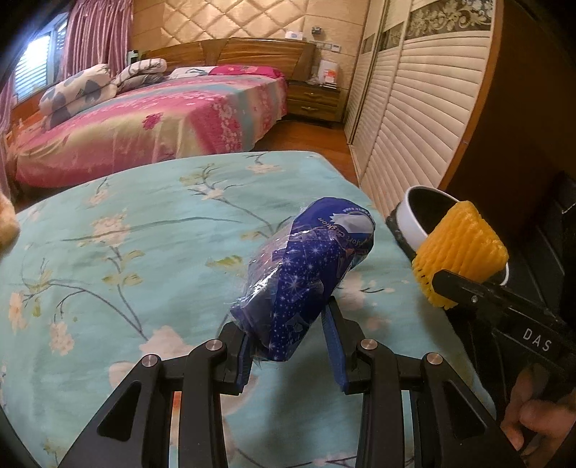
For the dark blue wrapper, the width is four centimetres.
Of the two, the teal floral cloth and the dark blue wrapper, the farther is the teal floral cloth.
